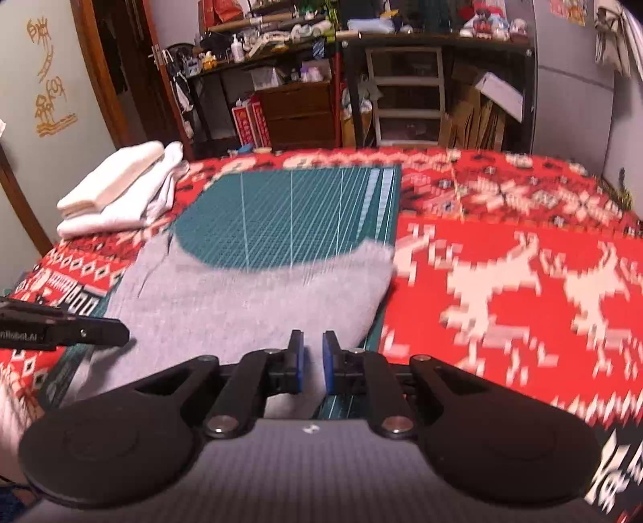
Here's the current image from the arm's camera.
[request] Less than 320 millimetres between the lens and the red patterned blanket at pixel (502,257)? Answer yes or no.
[reply] yes
[request] Quick one: depth of the spot at (493,82) (millimeters)? Roughly is fine. Say it as you would aloud.
[reply] one thousand fifty-three millimetres
[request] I want to know how far the spot at (465,213) is from the camera. (Unit: millimeters) Roughly is fine. Say it as you would aloud.
[reply] two hundred ninety millimetres
